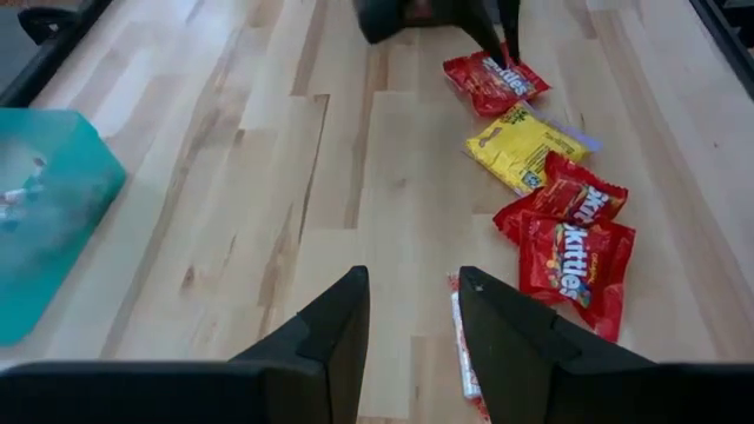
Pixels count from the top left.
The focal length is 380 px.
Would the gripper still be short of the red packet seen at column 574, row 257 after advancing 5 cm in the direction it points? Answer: yes
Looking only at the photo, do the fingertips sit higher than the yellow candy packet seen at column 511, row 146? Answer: no
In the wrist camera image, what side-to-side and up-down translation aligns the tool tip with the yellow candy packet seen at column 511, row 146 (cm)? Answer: right: 9.2, up: 0.4
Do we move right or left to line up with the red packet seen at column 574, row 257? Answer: right
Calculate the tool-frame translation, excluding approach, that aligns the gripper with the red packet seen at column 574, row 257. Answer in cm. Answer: right: 11.2, down: 5.1
